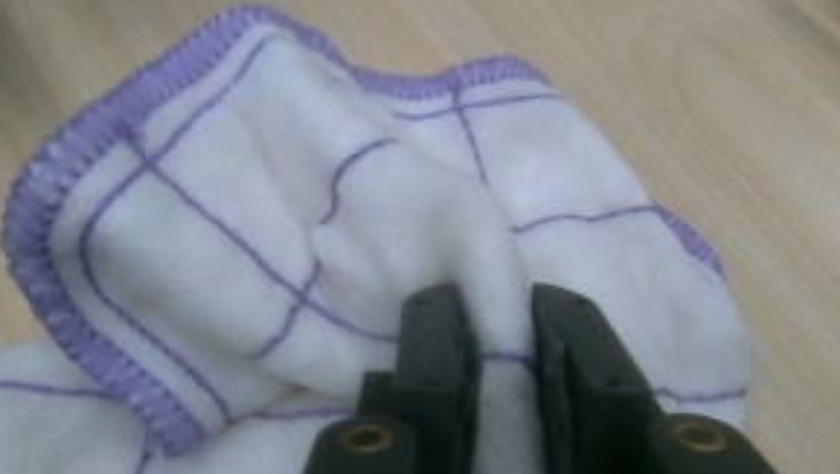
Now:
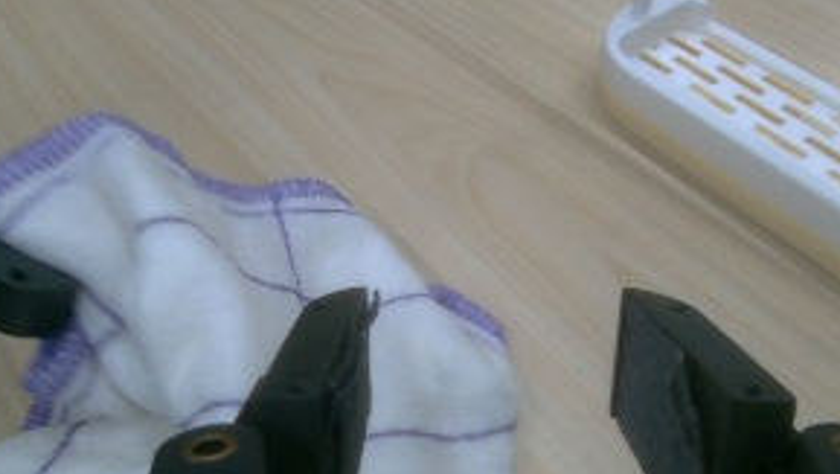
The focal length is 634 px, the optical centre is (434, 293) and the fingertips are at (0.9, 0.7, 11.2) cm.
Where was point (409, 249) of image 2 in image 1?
[619, 145]
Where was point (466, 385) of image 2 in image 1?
[704, 331]
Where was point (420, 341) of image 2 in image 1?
[649, 269]
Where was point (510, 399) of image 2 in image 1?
[748, 358]
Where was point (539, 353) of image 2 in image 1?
[763, 301]
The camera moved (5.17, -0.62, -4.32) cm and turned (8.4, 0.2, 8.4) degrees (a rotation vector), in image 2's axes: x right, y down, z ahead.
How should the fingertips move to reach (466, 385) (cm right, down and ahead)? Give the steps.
In image 1: (704, 331)
Lens distortion: small
With the camera's turn undone = (704, 331) rotated by (-8.4, -0.2, -8.4) degrees = (715, 385)
Shift in x = 715 − 466 = 249 px
Pixels from centre = 715 − 434 = 281 px
Depth = (focal length × move right − pixels from centre × move ahead) / shift = (634 × 5.17 − 281 × (-4.32)) / 249 = (3277.78 − (-1213.92)) / 249 = 4491.7 / 249 = 18.0 cm
Right of the camera = (x − centre x) × depth / focal length = (466 − 434) × 18.0 / 634 = 0.9 cm
Down from the camera = (y − centre y) × depth / focal length = (385 − 293) × 18.0 / 634 = 2.6 cm
From the fingertips = (right, down, depth) − fingertips = (0.9, 2.6, 18.0) − (0.9, 0.7, 11.2) = (0.0, 1.9, 6.8) cm
Is that point where the fingertips would close? no
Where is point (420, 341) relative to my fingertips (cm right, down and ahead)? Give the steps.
In image 1: (649, 269)
Lens distortion: small
With the camera's turn undone = (649, 269) rotated by (-8.4, -0.2, -8.4) degrees = (648, 331)
Shift in x = 648 − 420 = 228 px
Pixels from centre = 648 − 434 = 214 px
Depth = (focal length × move right − pixels from centre × move ahead) / shift = (634 × 5.17 − 214 × (-4.32)) / 228 = (3277.78 − (-924.48)) / 228 = 4202.26 / 228 = 18.4 cm
Right of the camera = (x − centre x) × depth / focal length = (420 − 434) × 18.4 / 634 = -0.4 cm
Down from the camera = (y − centre y) × depth / focal length = (341 − 293) × 18.4 / 634 = 1.4 cm
From the fingertips = (right, down, depth) − fingertips = (-0.4, 1.4, 18.4) − (0.9, 0.7, 11.2) = (-1.3, 0.7, 7.2) cm
Is that point where the fingertips would close? no
